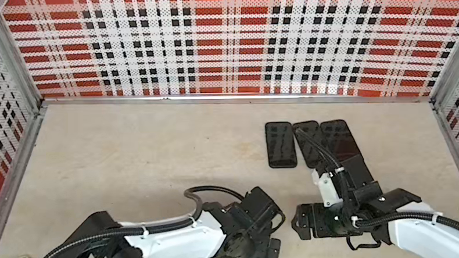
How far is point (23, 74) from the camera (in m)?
1.163
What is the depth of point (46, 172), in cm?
107.6
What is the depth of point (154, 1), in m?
1.039
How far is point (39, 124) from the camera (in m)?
1.188
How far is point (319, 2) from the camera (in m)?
1.048
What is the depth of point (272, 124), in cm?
115.0
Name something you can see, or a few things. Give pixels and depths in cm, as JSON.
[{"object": "black phone case", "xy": [312, 140], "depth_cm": 112.1}, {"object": "black phone case", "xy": [280, 135], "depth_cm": 113.1}]
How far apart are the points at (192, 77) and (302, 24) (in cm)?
35.1
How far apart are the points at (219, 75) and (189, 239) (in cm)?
73.9
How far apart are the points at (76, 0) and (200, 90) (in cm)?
42.9
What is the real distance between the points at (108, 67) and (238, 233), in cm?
72.7
